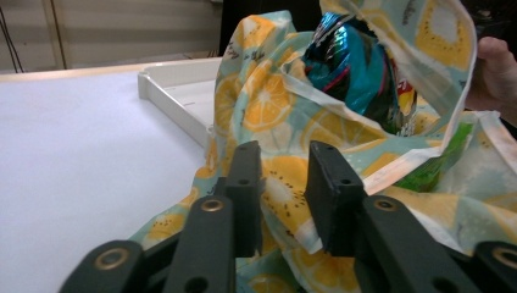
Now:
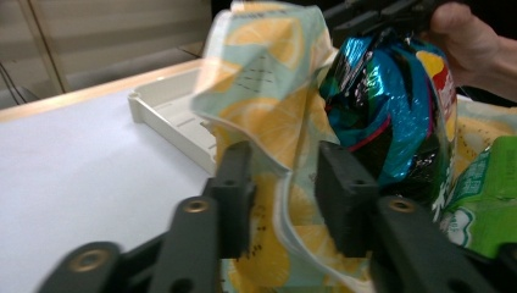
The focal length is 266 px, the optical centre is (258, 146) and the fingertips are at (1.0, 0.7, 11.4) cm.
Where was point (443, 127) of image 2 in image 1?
[395, 95]
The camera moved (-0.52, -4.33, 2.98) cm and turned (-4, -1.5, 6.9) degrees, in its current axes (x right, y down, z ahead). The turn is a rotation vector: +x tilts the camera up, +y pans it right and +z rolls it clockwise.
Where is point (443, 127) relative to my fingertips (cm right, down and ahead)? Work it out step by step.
Same point in image 1: (395, 95)
Lens distortion: small
With the camera's turn undone = (395, 95) rotated by (4, 1.5, -6.9) degrees = (398, 57)
Shift in y = 57 − 127 = -70 px
Pixels from centre = 57 − 146 = -89 px
Depth = (focal length × move down − pixels from centre × move ahead) ÷ shift = (266 × (-4.33) − (-89) × 2.98) ÷ (-70) = (-1151.78 − (-265.22)) ÷ (-70) = -886.56 ÷ (-70) = 12.7 cm
Right of the camera = (x − centre x) × depth ÷ focal length = (443 − 258) × 12.7 ÷ 266 = 8.8 cm
Down from the camera = (y − centre y) × depth ÷ focal length = (127 − 146) × 12.7 ÷ 266 = -0.9 cm
Offset = (right, down, depth) − fingertips = (8.8, -0.9, 12.7) − (1.0, 0.7, 11.4) = (7.8, -1.6, 1.3) cm
Between the fingers? no
